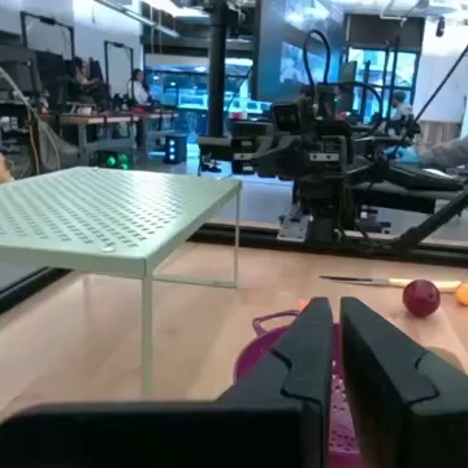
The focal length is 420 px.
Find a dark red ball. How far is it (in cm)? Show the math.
Position in the image: (421, 294)
Edges: (408, 285), (434, 311)
Apparent size = sqrt((434 - 408)^2 + (311 - 285)^2) = 37 px
Real size ≈ 4.6 cm
Distance from the camera = focal length * real size / apparent size = 420 * 4.6 / 37 = 52.2 cm
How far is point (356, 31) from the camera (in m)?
4.194
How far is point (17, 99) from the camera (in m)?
3.554
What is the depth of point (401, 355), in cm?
7.3
